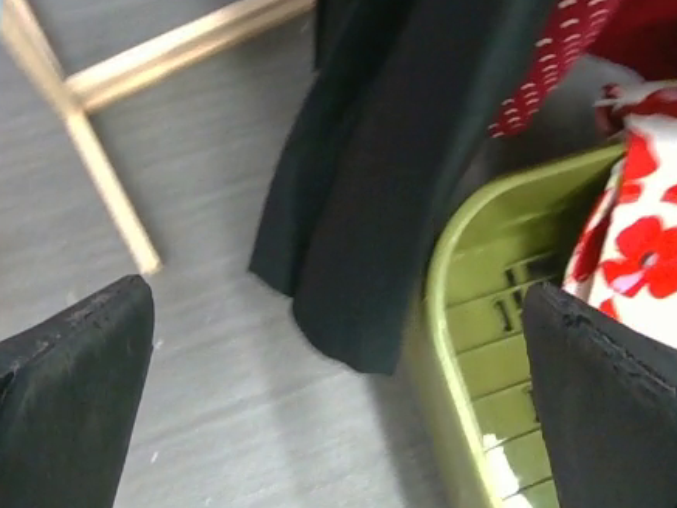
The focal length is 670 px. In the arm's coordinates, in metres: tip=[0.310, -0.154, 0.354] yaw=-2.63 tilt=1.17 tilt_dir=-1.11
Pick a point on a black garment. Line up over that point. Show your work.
Black garment: pixel (422, 36)
Where the gripper would land: (296, 320)
Offset right in the image: about 0.027 m
Offset up in the image: about 0.069 m
Image right, in the arm's axes = (cos(yaw), sin(yaw)) = (cos(-2.63), sin(-2.63)) = (-0.872, -0.490)
Image up, in the arm's axes = (-sin(yaw), cos(yaw)) = (0.490, -0.872)
Move = offset right * image right + offset up * image up = 0.027 * (-0.872, -0.490) + 0.069 * (0.490, -0.872) = (0.010, -0.073) m
Goal = tip + move = (0.310, -0.154) + (0.010, -0.073) = (0.320, -0.227) m
Length of the move = sqrt(0.010^2 + (-0.073)^2) = 0.074 m
Lined up before the move (within 0.02 m)? 0.074 >= 0.02, so no
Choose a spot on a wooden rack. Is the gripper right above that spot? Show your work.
Wooden rack: pixel (84, 90)
Where the gripper would land: (296, 320)
Offset right in the image: about -0.148 m
Offset up in the image: about 0.172 m
Image right, in the arm's axes = (cos(yaw), sin(yaw)) = (cos(-2.63), sin(-2.63)) = (-0.872, -0.490)
Image up, in the arm's axes = (-sin(yaw), cos(yaw)) = (0.490, -0.872)
Move = offset right * image right + offset up * image up = -0.148 * (-0.872, -0.490) + 0.172 * (0.490, -0.872) = (0.213, -0.077) m
Goal = tip + move = (0.310, -0.154) + (0.213, -0.077) = (0.523, -0.231) m
Length of the move = sqrt(0.213^2 + (-0.077)^2) = 0.226 m
Lined up (within 0.02 m)? 0.226 >= 0.02, so no
